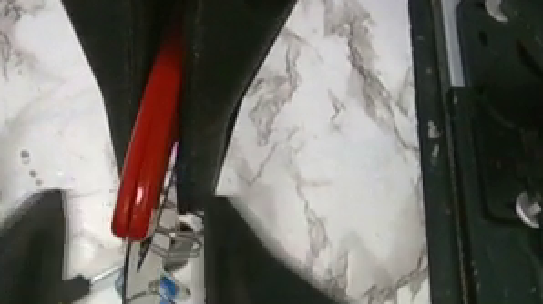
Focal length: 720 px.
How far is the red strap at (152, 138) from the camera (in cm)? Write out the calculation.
Real size ~ 4.4 cm
Opposite edges: (127, 237), (181, 29)
Size in pixels = sqrt((181 - 127)**2 + (237 - 29)**2) = 215 px
Distance = focal length * real size / size in pixels = 720 * 4.4 / 215 = 14.7 cm
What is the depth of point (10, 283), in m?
0.097
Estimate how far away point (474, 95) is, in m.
0.535
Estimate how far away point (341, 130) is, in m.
0.517
